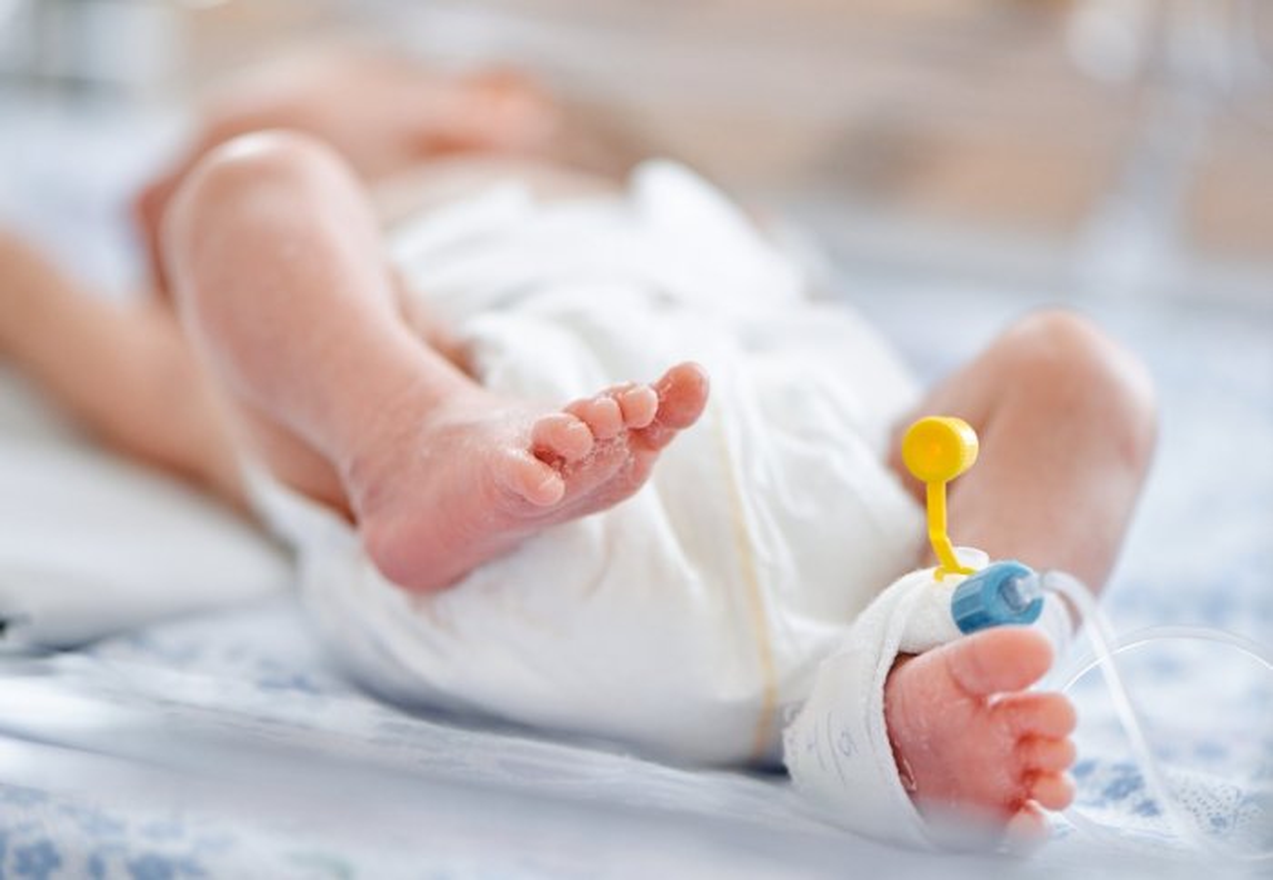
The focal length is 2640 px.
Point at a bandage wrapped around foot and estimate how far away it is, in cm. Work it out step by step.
Pixel: (857, 708)
Endpoints: (828, 817), (959, 551)
Apparent span = sqrt((959 - 828)^2 + (817 - 551)^2) = 297 px
Physical span ≈ 5.3 cm
Depth = focal length * physical span / apparent span = 2640 * 5.3 / 297 = 47.1 cm
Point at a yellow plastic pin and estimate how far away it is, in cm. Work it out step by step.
Pixel: (935, 471)
Endpoints: (937, 417), (944, 575)
Apparent span = sqrt((944 - 937)^2 + (575 - 417)^2) = 158 px
Physical span ≈ 2.9 cm
Depth = focal length * physical span / apparent span = 2640 * 2.9 / 158 = 48.5 cm
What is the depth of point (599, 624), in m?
0.514
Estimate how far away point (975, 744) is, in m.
0.447
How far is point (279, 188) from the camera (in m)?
0.576
